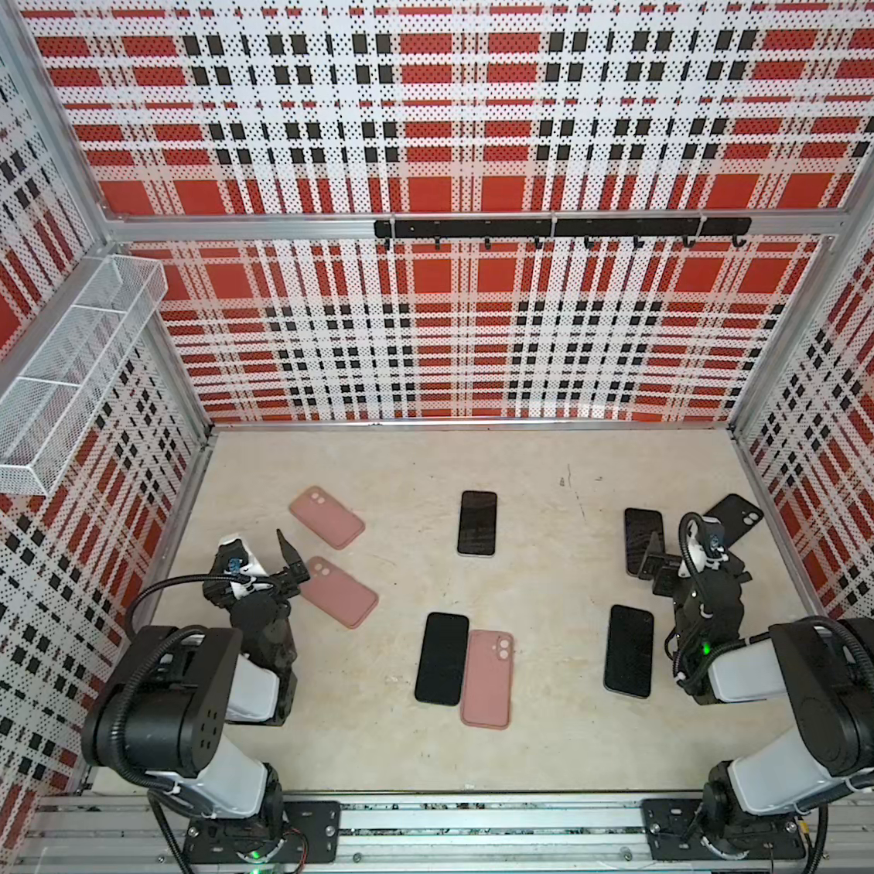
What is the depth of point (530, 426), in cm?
131.1
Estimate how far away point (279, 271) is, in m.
0.996
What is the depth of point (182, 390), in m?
1.154
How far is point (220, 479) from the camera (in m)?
1.157
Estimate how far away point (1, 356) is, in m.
0.722
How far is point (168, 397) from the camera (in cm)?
115.5
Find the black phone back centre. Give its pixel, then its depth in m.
(477, 515), 1.077 m
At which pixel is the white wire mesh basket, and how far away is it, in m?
(35, 430), 0.711 m
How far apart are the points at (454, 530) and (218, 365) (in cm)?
58.8
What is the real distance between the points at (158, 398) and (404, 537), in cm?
56.0
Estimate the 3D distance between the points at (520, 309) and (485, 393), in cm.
22.6
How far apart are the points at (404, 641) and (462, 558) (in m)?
0.182
